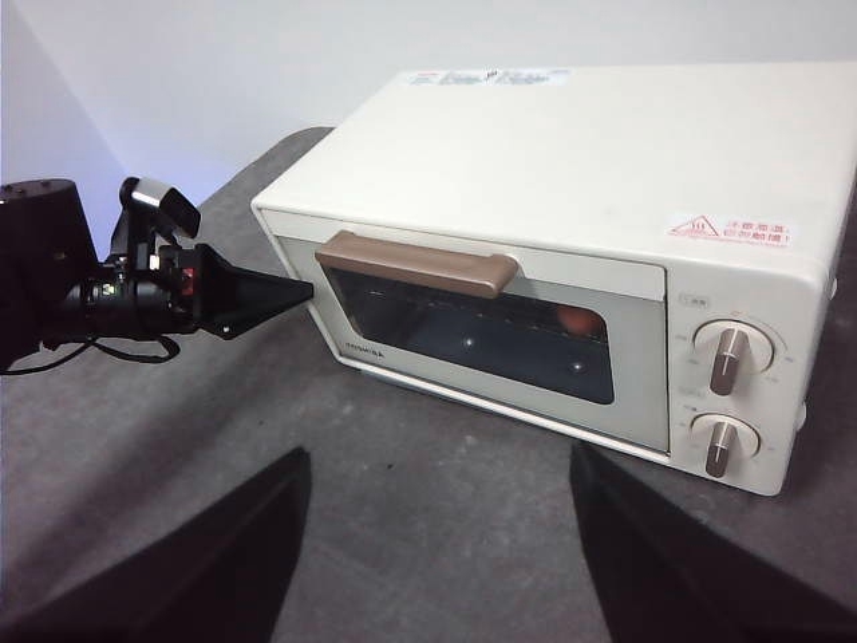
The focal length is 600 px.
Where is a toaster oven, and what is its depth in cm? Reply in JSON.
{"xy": [587, 253], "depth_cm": 30.7}
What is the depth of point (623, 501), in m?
0.094
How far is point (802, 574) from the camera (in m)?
0.357
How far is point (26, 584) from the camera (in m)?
0.488
